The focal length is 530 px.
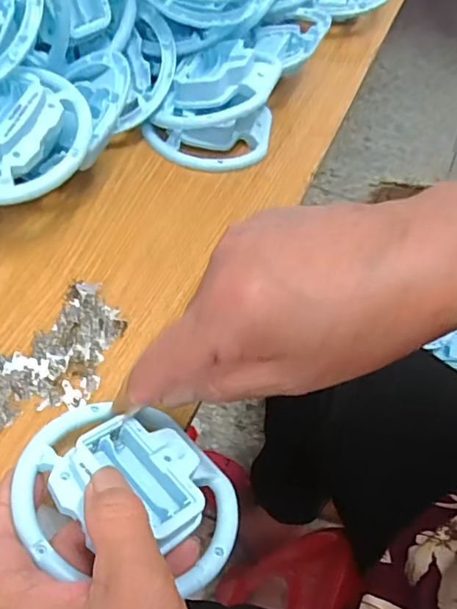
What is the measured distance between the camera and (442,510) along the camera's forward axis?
0.359 meters

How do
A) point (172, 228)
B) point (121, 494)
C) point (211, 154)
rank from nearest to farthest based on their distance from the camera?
1. point (121, 494)
2. point (172, 228)
3. point (211, 154)

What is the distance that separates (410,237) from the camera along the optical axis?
0.719 ft

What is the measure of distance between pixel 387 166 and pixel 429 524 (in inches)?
64.28

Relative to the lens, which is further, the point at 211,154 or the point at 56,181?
the point at 211,154

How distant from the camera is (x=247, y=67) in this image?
1.436ft

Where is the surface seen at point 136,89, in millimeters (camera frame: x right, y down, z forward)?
(-74, -154, 441)

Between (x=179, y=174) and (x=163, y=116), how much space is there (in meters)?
0.044

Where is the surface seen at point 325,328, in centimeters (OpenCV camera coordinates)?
(3.4, 1.1, 20.6)

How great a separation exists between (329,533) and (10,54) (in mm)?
558

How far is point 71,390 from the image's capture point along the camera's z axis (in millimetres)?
282

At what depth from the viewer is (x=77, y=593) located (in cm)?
16.7

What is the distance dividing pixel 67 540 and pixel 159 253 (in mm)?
213

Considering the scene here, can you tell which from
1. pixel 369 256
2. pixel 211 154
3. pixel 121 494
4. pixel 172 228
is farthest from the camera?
pixel 211 154

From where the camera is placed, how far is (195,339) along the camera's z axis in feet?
0.696

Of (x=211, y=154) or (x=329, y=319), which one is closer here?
(x=329, y=319)

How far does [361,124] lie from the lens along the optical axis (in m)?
2.008

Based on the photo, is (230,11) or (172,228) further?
(230,11)

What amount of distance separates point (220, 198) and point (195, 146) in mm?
57

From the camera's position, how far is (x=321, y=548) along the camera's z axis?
0.583 metres

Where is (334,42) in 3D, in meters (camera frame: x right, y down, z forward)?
(0.091, -0.233, 0.591)

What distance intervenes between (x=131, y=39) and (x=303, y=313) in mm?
334

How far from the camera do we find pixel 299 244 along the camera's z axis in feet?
0.711
